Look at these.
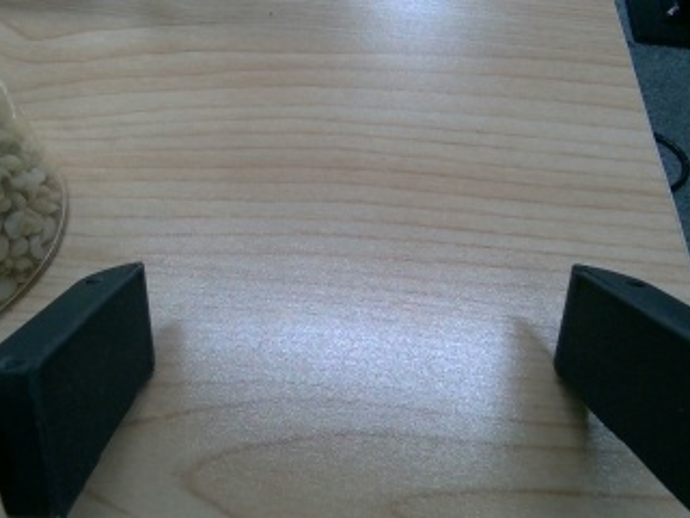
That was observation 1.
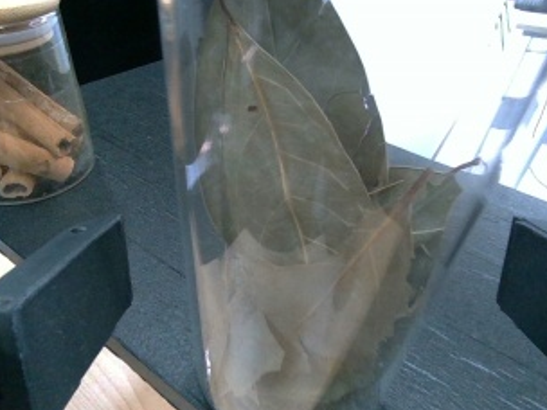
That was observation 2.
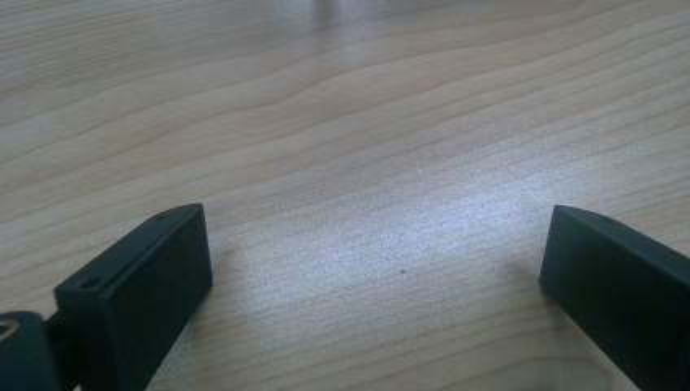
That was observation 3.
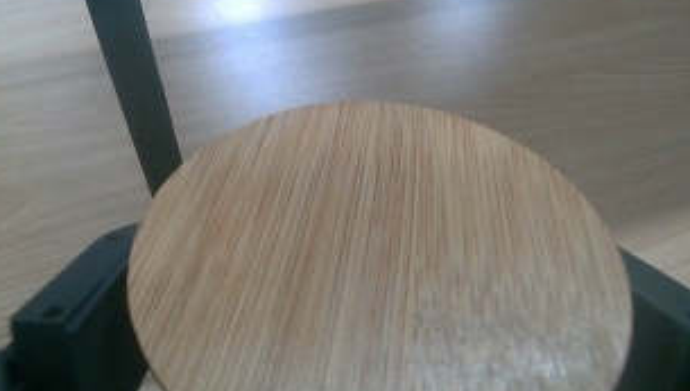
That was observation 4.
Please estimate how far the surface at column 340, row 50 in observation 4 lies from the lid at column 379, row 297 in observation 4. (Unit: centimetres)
24.4
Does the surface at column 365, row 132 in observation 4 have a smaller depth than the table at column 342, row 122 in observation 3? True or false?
True.
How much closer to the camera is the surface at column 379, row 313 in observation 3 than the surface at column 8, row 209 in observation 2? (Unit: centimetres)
9.1
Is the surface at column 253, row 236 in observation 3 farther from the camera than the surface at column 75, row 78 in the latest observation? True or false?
False.
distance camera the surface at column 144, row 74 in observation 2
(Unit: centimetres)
31.9
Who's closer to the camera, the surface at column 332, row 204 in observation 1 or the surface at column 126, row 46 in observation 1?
surface at column 332, row 204 in observation 1
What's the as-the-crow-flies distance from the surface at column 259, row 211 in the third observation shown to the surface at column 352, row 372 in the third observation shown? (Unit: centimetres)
5.1
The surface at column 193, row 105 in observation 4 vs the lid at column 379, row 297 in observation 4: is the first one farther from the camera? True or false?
True.
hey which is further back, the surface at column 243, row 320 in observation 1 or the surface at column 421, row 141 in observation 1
surface at column 421, row 141 in observation 1
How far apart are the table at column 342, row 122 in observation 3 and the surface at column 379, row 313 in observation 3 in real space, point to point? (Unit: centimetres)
6.4
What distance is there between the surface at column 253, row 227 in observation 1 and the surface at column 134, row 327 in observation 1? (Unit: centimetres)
4.3
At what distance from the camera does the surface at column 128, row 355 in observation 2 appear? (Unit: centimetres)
13.6
